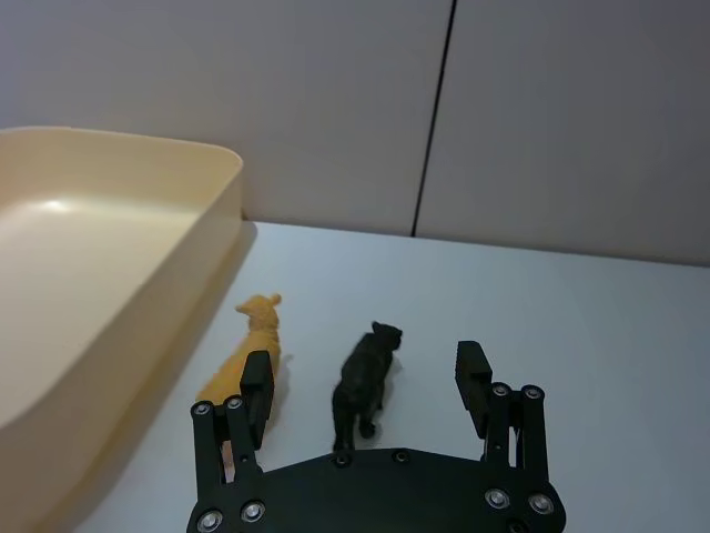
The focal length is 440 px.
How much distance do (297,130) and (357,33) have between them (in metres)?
0.101

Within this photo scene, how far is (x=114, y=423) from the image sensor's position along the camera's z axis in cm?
25.9

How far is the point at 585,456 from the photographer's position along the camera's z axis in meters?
0.280

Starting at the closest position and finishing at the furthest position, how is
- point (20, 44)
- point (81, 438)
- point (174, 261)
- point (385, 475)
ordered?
point (385, 475), point (81, 438), point (174, 261), point (20, 44)

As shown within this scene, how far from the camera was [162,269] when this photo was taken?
273mm

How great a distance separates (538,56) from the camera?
35.6 cm

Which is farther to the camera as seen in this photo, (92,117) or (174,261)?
(92,117)

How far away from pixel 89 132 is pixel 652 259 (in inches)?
23.31

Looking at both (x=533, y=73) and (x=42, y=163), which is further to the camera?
(x=42, y=163)

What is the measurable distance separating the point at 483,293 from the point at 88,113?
41.8cm

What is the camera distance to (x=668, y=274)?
1.445 feet

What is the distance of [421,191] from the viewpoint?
441 millimetres

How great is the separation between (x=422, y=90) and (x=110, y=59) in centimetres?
28.1

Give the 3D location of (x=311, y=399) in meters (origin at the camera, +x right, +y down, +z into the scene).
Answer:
(-0.030, 0.092, 0.303)

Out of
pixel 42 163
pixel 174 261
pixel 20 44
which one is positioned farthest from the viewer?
pixel 42 163

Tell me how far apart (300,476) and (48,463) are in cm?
16.4

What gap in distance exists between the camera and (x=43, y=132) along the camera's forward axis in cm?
42.3

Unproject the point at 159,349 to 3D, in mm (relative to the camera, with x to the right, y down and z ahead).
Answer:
(-133, 56, 297)

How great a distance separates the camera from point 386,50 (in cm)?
36.6

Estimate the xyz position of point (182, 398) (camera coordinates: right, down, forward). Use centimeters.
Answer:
(-11.6, 8.8, 29.3)

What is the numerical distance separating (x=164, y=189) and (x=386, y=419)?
323 millimetres

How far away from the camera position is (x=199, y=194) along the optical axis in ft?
1.465
